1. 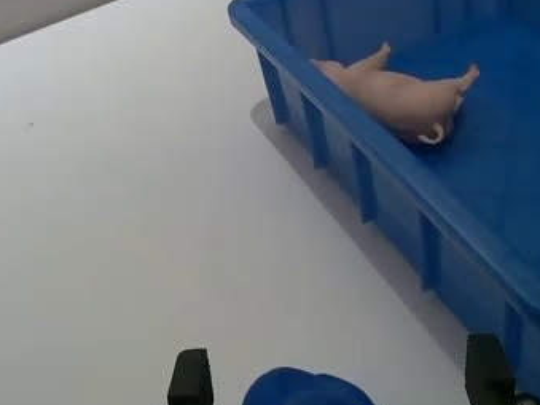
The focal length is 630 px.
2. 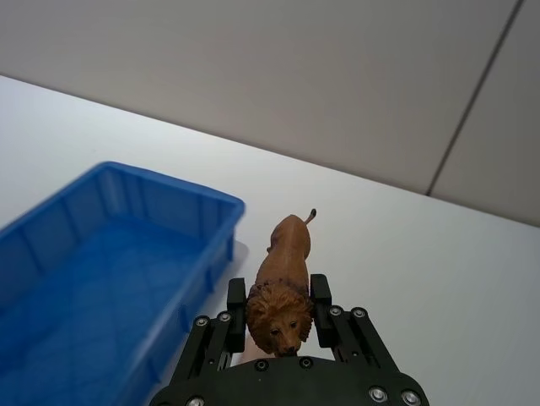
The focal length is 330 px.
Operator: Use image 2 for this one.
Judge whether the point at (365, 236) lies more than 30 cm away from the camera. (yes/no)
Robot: Yes.
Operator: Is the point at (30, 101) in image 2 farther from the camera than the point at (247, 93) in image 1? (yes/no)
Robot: Yes.
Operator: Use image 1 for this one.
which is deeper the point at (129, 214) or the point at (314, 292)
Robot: point at (129, 214)
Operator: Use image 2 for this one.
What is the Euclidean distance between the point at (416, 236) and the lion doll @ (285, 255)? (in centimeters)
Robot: 32.8
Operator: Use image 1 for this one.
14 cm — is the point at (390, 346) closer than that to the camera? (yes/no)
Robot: No.
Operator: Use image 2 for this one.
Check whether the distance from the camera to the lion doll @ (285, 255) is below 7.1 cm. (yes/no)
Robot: No.
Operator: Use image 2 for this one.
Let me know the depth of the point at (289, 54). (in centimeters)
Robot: 48.2
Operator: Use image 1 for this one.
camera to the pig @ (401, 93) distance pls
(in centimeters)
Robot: 29.8
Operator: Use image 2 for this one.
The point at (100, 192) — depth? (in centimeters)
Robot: 38.2
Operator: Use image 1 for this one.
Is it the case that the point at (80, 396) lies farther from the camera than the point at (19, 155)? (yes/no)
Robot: No.
